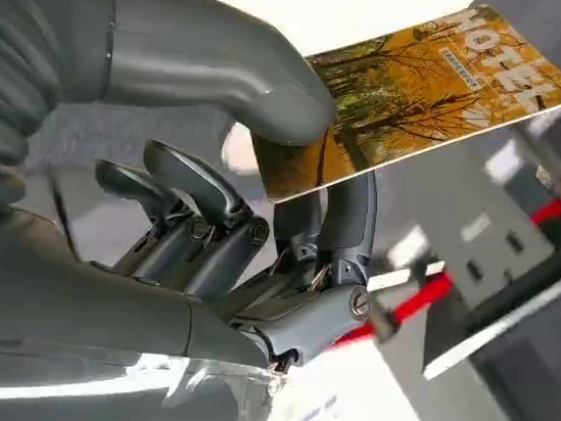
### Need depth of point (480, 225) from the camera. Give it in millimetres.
925 mm

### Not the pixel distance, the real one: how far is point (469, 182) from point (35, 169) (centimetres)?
125.1 cm

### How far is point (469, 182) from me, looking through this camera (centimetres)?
96.5 cm

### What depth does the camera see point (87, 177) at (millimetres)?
1515 mm

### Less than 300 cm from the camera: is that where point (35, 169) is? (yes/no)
yes

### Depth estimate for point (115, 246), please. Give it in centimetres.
189.6 cm

